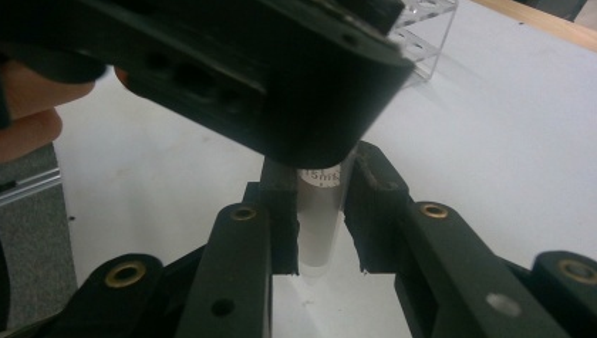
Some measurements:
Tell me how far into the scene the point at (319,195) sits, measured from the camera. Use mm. 90 mm
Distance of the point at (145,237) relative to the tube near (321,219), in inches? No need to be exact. 6 in
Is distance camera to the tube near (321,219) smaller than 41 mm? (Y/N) N
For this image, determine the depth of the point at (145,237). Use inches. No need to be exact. 8 in
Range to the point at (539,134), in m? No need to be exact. 0.25 m
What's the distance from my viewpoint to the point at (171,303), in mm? 63 mm
